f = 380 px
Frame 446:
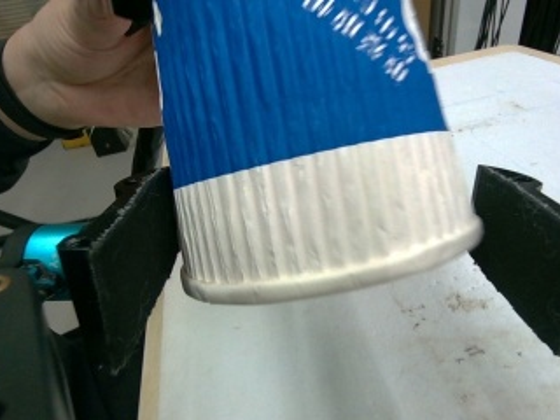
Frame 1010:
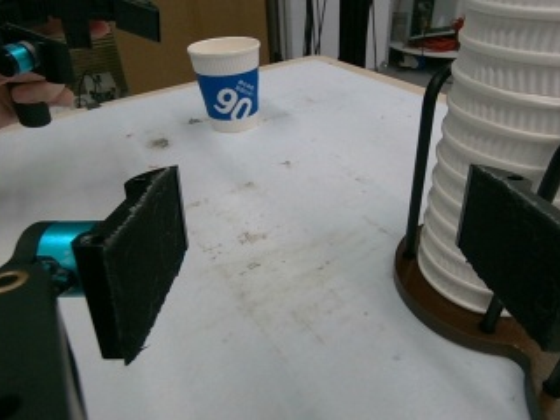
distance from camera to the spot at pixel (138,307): 0.081 m
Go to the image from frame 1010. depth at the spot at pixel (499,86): 0.147 m
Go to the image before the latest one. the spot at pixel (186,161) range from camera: 0.097 m
